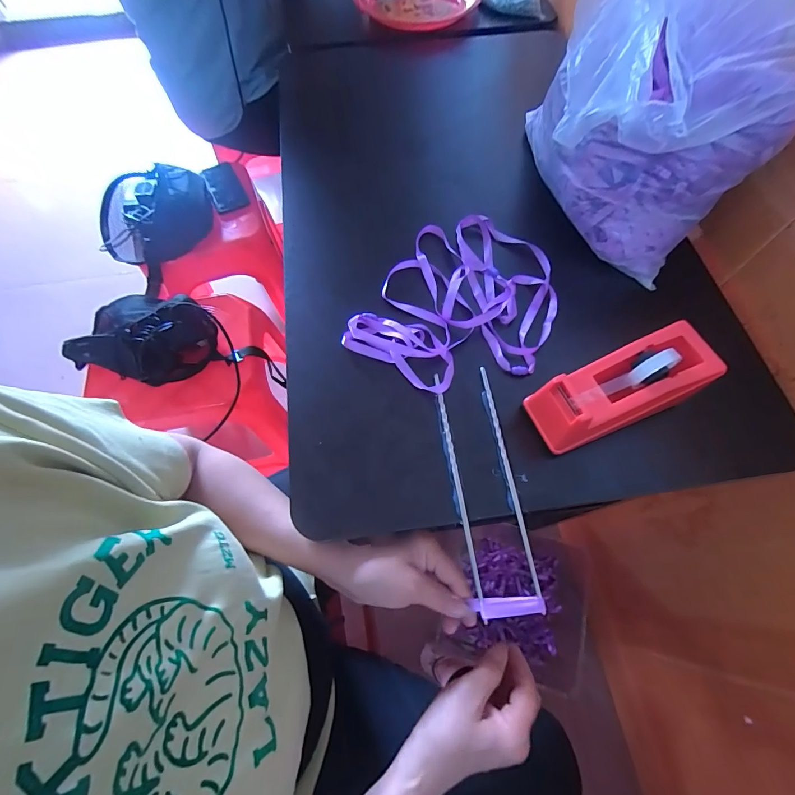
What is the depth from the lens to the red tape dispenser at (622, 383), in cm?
35.6
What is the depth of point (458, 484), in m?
0.357
